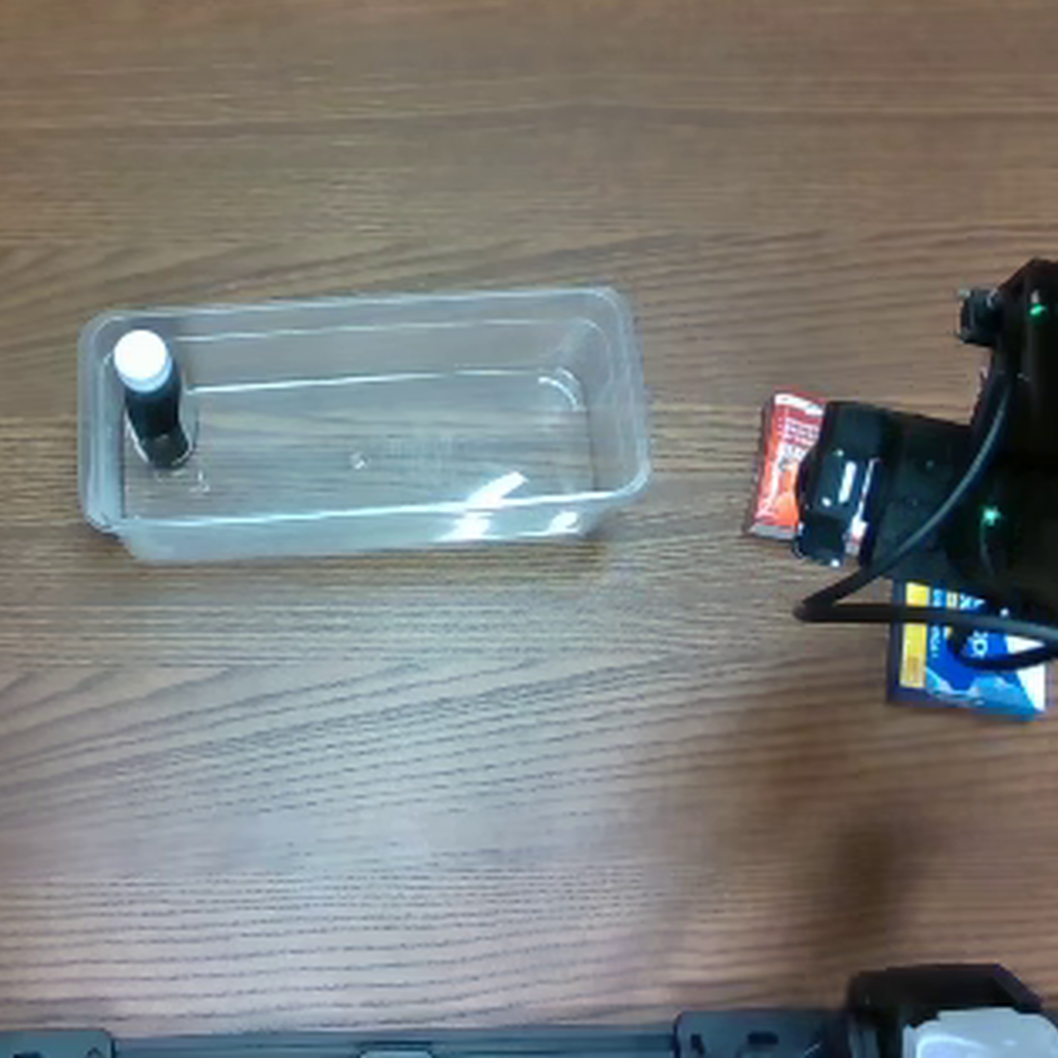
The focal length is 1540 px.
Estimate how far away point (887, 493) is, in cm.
60.8
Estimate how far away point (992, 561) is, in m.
0.567
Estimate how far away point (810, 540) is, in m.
0.634
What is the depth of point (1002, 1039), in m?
0.648
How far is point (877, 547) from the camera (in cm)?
60.9
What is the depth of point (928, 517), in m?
0.609
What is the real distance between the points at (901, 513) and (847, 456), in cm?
3.3
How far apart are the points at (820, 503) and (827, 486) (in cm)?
0.7
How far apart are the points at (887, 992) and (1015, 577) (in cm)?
24.3
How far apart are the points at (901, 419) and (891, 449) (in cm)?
1.4
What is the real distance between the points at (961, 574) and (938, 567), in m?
0.010
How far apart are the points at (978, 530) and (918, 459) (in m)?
0.045
